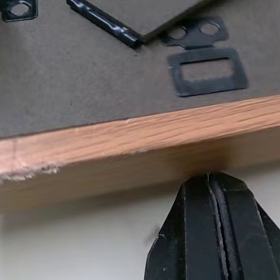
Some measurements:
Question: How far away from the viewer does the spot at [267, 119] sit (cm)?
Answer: 7.7 centimeters.

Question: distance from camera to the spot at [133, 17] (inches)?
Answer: 4.2 inches.

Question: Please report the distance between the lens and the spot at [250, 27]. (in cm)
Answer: 10.8 centimeters.

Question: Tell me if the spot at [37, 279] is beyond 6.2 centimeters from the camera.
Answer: Yes.

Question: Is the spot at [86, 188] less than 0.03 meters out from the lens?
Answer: No.

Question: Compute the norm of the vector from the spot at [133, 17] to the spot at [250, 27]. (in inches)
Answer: 1.5 inches.

